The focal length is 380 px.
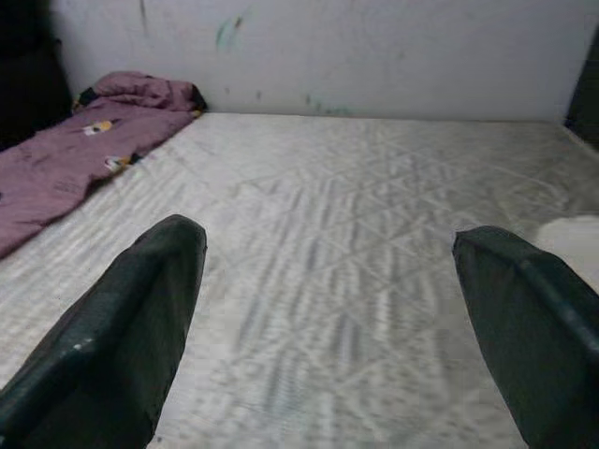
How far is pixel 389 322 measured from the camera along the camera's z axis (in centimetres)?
55.9

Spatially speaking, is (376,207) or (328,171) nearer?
(376,207)

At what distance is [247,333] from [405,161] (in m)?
0.672

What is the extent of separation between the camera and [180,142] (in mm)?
1178

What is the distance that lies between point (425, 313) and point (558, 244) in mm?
256

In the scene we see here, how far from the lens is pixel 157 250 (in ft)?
0.248

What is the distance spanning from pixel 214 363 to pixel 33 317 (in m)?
0.315

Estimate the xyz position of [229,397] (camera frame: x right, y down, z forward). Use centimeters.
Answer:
(-8.4, 21.6, 46.7)

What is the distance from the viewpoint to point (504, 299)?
80mm

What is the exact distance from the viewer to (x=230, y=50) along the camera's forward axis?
4.300 ft

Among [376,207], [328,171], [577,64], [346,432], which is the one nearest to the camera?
[346,432]

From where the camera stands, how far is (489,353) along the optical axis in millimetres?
88

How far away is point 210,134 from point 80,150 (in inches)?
14.72

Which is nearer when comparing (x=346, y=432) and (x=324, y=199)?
(x=346, y=432)

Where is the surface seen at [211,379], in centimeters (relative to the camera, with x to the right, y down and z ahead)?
(-11.2, 20.3, 48.8)

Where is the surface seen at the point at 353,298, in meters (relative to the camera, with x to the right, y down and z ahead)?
(0.086, 0.123, 0.600)

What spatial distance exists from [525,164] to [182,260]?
3.591ft

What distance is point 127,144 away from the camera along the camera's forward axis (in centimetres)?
110.3

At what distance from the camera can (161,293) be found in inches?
2.86

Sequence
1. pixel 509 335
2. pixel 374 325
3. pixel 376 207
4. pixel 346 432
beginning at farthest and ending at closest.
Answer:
pixel 376 207 → pixel 374 325 → pixel 346 432 → pixel 509 335

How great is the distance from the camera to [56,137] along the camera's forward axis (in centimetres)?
116.8

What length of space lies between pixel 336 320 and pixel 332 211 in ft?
0.986

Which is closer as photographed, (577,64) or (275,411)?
(275,411)
